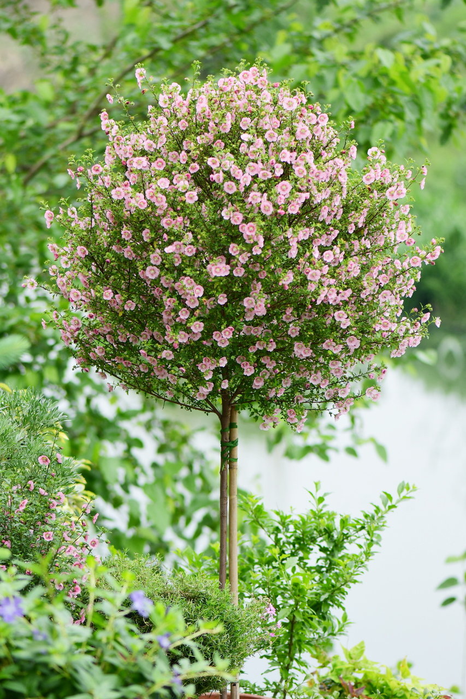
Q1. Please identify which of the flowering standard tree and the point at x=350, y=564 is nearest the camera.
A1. the flowering standard tree

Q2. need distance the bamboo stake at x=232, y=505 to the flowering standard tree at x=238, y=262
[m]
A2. ~0.44 m

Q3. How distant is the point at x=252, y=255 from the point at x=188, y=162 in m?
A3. ~0.18 m

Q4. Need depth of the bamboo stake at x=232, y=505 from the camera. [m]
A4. ~1.73 m

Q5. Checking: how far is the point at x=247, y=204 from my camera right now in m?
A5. ~1.51 m

